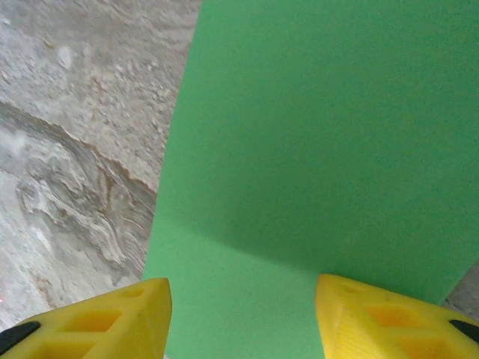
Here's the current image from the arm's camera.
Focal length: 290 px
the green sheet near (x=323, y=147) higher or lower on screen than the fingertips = higher
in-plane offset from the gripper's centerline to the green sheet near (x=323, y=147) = right 2.3 cm; up 4.4 cm
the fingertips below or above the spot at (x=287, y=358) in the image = above
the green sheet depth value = 8.6 cm
